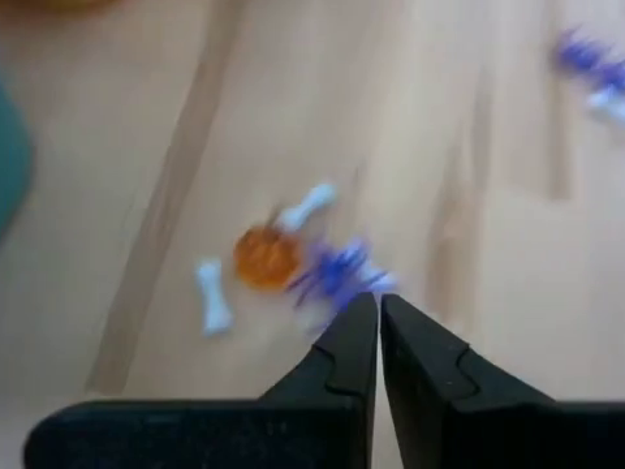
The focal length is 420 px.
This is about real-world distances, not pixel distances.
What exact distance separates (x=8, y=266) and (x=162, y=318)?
0.174 ft

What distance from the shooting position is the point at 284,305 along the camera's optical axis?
0.504 feet

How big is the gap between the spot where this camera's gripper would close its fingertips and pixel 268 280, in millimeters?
56

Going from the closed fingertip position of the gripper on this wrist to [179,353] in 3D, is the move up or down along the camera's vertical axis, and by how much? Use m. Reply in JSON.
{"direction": "down", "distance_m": 0.020}

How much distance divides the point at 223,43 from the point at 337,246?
0.342 feet

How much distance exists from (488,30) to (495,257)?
12.5cm

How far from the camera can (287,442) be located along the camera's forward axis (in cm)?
3.6

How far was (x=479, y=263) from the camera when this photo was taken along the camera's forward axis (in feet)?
0.56

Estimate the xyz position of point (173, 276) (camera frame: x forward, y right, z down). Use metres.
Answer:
(0.152, -0.049, 0.015)

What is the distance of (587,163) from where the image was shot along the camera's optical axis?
0.20 m

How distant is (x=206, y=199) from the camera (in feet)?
0.54

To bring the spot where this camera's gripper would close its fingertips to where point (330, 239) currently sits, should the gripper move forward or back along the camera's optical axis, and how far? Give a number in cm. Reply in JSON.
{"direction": "forward", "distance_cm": 5.6}

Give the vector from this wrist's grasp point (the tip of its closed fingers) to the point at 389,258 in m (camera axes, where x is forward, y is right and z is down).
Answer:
(0.057, 0.013, -0.011)

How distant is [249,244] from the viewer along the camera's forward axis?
15.8 cm

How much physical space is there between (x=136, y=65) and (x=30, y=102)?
0.04 metres

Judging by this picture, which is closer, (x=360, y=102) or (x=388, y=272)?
(x=388, y=272)

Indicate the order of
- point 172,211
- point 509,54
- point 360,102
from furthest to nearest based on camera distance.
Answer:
point 509,54
point 360,102
point 172,211

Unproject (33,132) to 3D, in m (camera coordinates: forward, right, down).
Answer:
(0.163, -0.103, -0.038)

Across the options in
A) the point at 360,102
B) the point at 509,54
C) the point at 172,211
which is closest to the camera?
the point at 172,211

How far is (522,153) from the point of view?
192 millimetres

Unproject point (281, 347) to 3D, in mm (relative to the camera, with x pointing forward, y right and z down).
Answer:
(149, -11, 40)

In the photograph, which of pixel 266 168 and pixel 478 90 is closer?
pixel 266 168

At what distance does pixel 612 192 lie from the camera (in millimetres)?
192

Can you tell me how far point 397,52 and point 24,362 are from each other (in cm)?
19.4

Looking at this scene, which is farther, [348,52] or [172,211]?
[348,52]

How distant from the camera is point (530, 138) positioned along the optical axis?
7.69 inches

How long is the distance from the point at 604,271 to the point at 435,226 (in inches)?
3.18
